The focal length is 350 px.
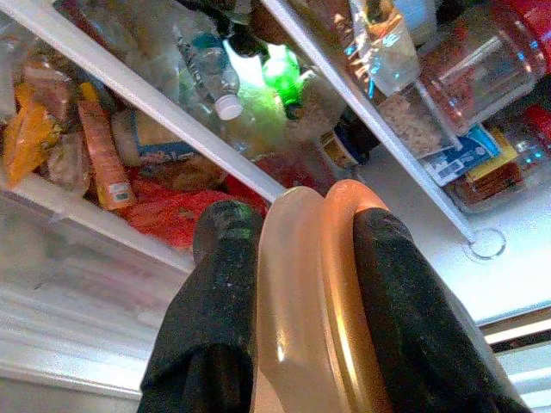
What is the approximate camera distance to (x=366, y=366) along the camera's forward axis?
6.3 centimetres

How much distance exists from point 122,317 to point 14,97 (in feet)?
1.549

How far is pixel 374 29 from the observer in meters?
0.272

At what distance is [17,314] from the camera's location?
0.586 meters

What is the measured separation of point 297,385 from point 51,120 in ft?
1.490

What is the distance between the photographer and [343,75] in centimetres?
31.0

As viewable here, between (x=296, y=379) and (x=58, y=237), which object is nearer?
(x=296, y=379)

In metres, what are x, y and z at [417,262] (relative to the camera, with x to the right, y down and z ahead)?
(0.027, 0.011, 0.069)

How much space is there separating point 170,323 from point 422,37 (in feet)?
1.309

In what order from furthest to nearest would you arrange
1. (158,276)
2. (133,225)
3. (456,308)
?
(158,276) > (133,225) > (456,308)

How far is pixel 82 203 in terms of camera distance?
0.459 metres

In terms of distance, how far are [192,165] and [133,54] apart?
171 mm

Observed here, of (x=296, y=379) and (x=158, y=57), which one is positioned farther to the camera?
(x=158, y=57)

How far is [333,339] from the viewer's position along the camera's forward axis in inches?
2.61

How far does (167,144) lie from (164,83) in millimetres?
81

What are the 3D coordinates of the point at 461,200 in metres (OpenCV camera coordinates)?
(0.256, -0.007, 0.488)

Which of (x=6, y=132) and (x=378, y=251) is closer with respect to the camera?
(x=378, y=251)

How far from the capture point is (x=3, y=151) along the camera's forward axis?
1.292 feet

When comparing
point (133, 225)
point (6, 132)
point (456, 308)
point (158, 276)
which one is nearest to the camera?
point (456, 308)

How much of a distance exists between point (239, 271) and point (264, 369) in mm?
21

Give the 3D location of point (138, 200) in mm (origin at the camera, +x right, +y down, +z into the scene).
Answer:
(-202, -8, 503)

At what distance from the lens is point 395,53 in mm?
283

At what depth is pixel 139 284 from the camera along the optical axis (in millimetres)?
629
